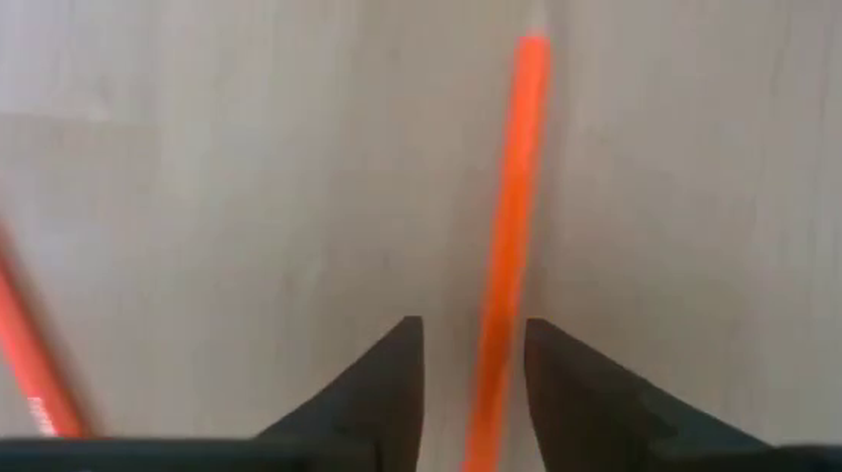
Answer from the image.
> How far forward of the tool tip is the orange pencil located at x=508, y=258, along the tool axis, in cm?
1.6 centimetres.
